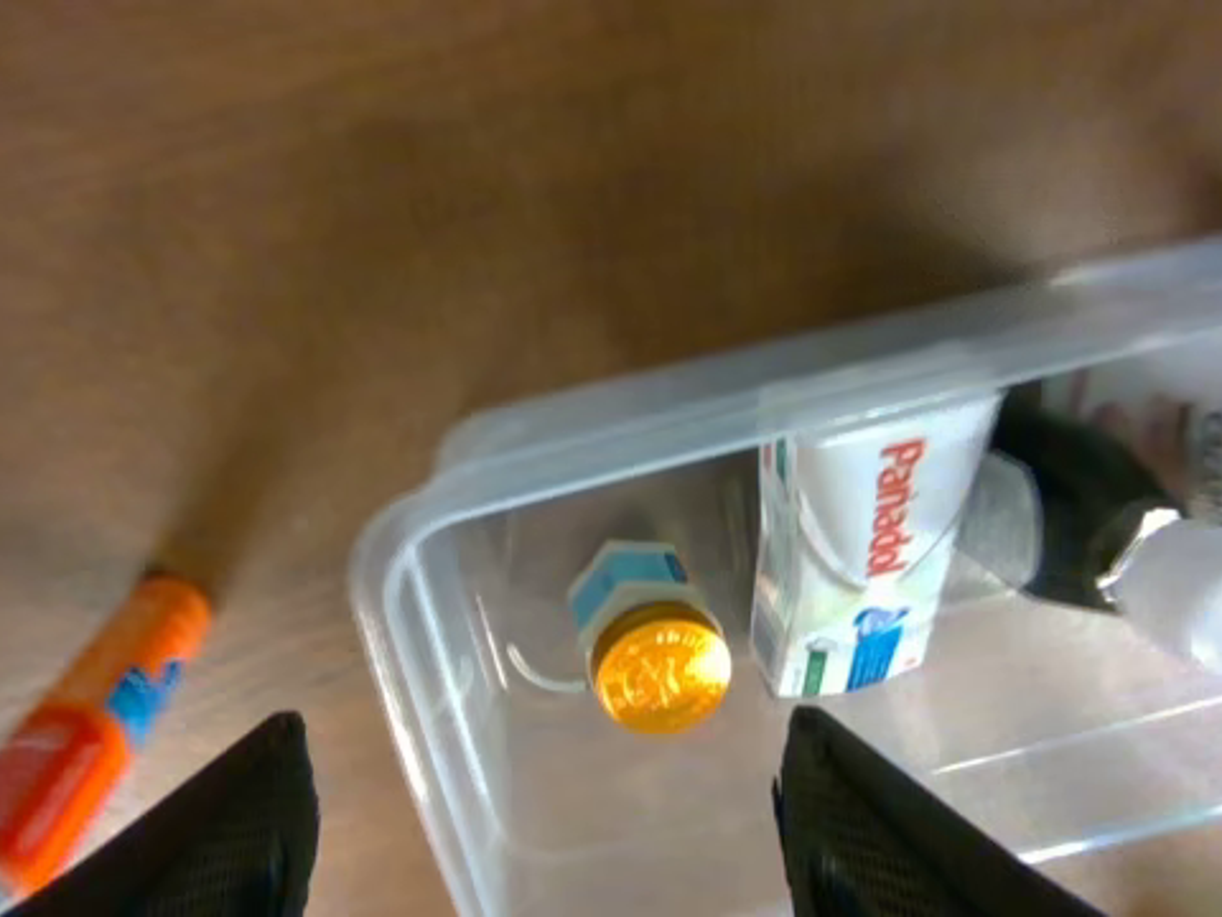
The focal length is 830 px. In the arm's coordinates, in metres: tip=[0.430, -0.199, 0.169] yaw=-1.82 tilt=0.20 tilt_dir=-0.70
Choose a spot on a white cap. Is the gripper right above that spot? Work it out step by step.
White cap: pixel (1210, 589)
Spot straight below the gripper: (506, 413)
Offset right in the picture ≈ 0.143 m
Offset up in the picture ≈ -0.013 m
Picture right, in the arm's axes = (cos(yaw), sin(yaw)) = (cos(-1.82), sin(-1.82)) = (-0.247, -0.969)
Picture up, in the arm's axes = (-sin(yaw), cos(yaw)) = (0.969, -0.247)
Move = offset right × picture right + offset up × picture up = 0.143 × (-0.247, -0.969) + (-0.013) × (0.969, -0.247) = (-0.048, -0.135) m
Target = tip + move = (0.430, -0.199) + (-0.048, -0.135) = (0.382, -0.334) m
Distance to move = √((-0.048)² + (-0.135)²) = 0.143 m
Lined up (within 0.02 m)? 0.143 ≥ 0.02, so no
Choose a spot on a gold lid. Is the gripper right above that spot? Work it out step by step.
Gold lid: pixel (663, 663)
Spot straight below the gripper: (506, 413)
Offset right in the picture ≈ 0.042 m
Offset up in the picture ≈ -0.059 m
Picture right, in the arm's axes = (cos(yaw), sin(yaw)) = (cos(-1.82), sin(-1.82)) = (-0.247, -0.969)
Picture up, in the arm's axes = (-sin(yaw), cos(yaw)) = (0.969, -0.247)
Move = offset right × picture right + offset up × picture up = 0.042 × (-0.247, -0.969) + (-0.059) × (0.969, -0.247) = (-0.068, -0.026) m
Target = tip + move = (0.430, -0.199) + (-0.068, -0.026) = (0.362, -0.225) m
Distance to move = √((-0.068)² + (-0.026)²) = 0.073 m
Lined up (within 0.02 m)? 0.073 ≥ 0.02, so no
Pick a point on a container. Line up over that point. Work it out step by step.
Container: pixel (1093, 747)
Spot straight below the gripper: (506, 413)
Offset right in the picture ≈ 0.200 m
Offset up in the picture ≈ -0.112 m
Picture right, in the arm's axes = (cos(yaw), sin(yaw)) = (cos(-1.82), sin(-1.82)) = (-0.247, -0.969)
Picture up, in the arm's axes = (-sin(yaw), cos(yaw)) = (0.969, -0.247)
Move = offset right × picture right + offset up × picture up = 0.200 × (-0.247, -0.969) + (-0.112) × (0.969, -0.247) = (-0.158, -0.166) m
Target = tip + move = (0.430, -0.199) + (-0.158, -0.166) = (0.272, -0.365) m
Distance to move = √((-0.158)² + (-0.166)²) = 0.229 m
Lined up to begin with (within 0.02 m)? 0.229 ≥ 0.02, so no
